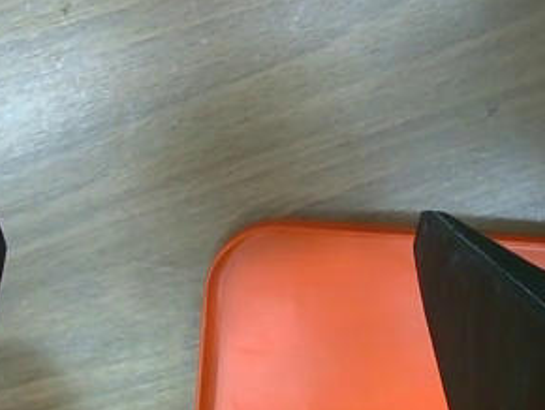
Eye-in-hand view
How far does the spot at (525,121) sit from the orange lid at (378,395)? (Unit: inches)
distance from the orange lid at (378,395) to the spot at (525,121) is roughly 3.8 inches
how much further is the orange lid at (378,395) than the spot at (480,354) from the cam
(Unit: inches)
Depth-wise, the orange lid at (378,395) exceeds the spot at (480,354) by 4.9 inches.
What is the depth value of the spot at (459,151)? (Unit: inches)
Measured from the camera, the spot at (459,151) is 8.9 inches away.
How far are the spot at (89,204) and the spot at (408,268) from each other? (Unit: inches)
The vector from the spot at (89,204) to the spot at (408,268) has a length of 4.0 inches.
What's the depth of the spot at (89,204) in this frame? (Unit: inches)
Measured from the camera, the spot at (89,204) is 9.0 inches away.
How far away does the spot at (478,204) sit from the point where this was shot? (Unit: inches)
The spot at (478,204) sits 9.1 inches from the camera.
